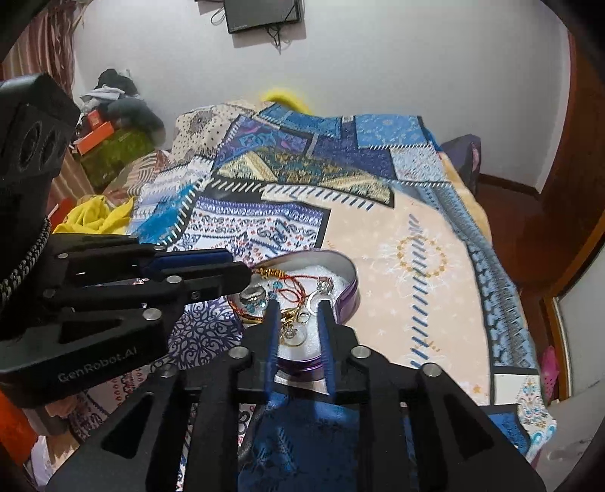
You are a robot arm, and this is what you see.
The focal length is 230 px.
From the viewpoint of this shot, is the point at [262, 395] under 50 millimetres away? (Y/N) N
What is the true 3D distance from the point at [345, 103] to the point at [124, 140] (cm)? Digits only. 147.1
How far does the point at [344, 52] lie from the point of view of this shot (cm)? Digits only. 90.0
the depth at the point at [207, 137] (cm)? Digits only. 48.7
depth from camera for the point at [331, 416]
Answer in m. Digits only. 0.121
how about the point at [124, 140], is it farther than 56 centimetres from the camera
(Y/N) Y
